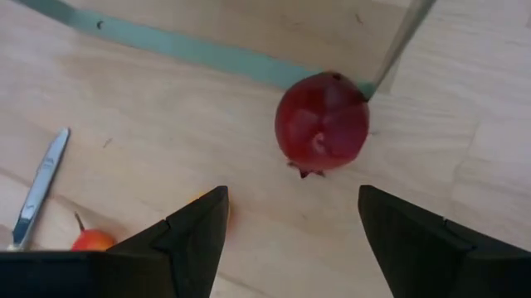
(1) How broad is the dark red ball at (323, 125)? A rough figure will do.
Solution: Looks like 4 cm.
